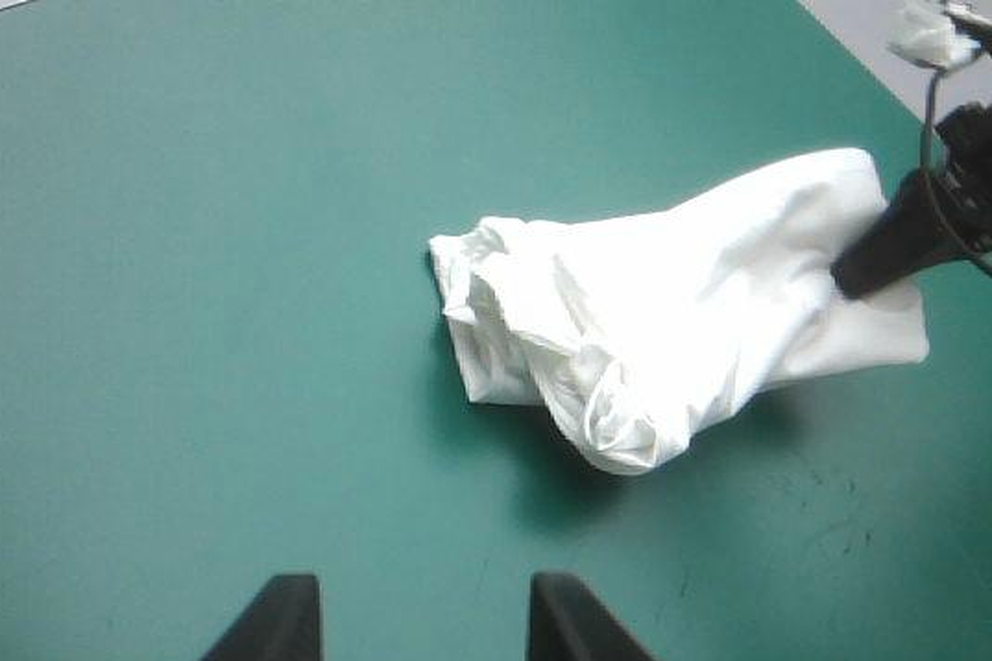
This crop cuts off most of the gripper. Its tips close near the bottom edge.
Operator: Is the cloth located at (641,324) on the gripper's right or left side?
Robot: right
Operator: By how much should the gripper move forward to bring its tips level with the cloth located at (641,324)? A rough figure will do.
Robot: 14 inches
